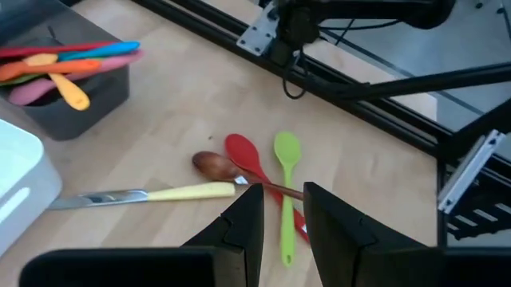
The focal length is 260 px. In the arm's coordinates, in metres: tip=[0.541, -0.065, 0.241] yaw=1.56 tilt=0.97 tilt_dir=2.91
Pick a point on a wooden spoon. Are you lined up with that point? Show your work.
Wooden spoon: at (217, 166)
Going straight down, the gripper lands at: (206, 271)
Gap right in the image ≈ -0.001 m
Gap up in the image ≈ 0.128 m
Image right, in the arm's axes = (cos(yaw), sin(yaw)) = (cos(1.56), sin(1.56)) = (0.011, 1.000)
Image up, in the arm's axes = (-sin(yaw), cos(yaw)) = (-1.000, 0.011)
Move = gap right × image right + gap up × image up = -0.001 × (0.011, 1.000) + 0.128 × (-1.000, 0.011) = (-0.128, 0.000) m
Goal = tip + move = (0.541, -0.065) + (-0.128, 0.000) = (0.413, -0.065) m
Length of the move = √((-0.128)² + 0.000²) = 0.128 m
Lined up (within 0.02 m)? 0.128 ≥ 0.02, so no
